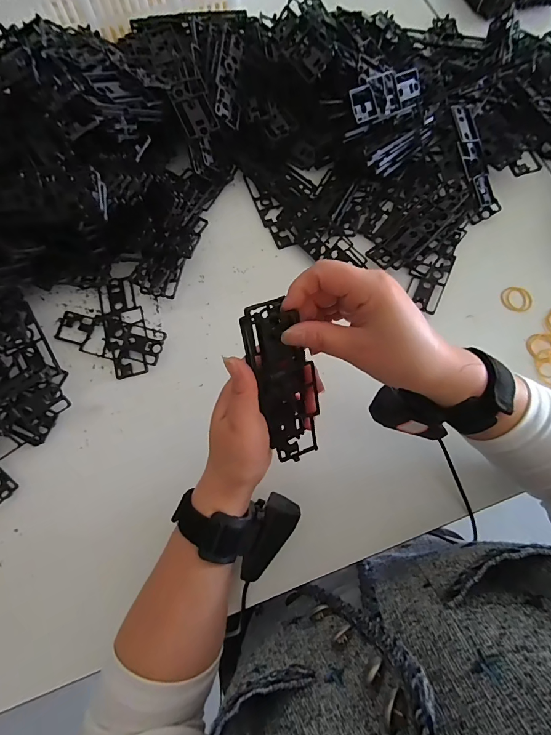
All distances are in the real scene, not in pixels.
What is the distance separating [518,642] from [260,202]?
0.47 meters

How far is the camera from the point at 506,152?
438mm

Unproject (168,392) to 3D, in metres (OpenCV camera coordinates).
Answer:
(-0.113, 0.027, 0.379)

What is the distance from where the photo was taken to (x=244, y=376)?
238 mm

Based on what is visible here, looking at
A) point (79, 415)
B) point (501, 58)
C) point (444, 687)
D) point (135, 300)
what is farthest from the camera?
point (501, 58)

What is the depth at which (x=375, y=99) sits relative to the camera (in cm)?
43.5

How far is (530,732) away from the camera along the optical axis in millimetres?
152

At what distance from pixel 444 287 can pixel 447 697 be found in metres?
0.37

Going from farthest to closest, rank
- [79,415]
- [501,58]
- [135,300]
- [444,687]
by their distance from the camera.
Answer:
[501,58] → [135,300] → [79,415] → [444,687]

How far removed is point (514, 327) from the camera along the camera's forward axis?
0.40 metres

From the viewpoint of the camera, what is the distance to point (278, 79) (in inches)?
17.53

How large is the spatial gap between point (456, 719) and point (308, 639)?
0.404 ft

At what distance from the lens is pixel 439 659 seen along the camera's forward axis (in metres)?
0.20

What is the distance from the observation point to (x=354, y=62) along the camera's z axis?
426 millimetres

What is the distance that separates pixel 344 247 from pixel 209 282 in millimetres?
163

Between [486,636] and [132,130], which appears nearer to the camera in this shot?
[486,636]

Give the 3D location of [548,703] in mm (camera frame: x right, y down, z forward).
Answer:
(125, 154, 156)

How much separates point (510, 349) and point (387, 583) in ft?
0.93

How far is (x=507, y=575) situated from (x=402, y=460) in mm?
154

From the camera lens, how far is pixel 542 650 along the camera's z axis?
0.18 metres

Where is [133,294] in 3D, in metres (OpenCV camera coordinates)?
(-0.164, -0.085, 0.415)

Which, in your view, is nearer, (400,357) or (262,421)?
(400,357)
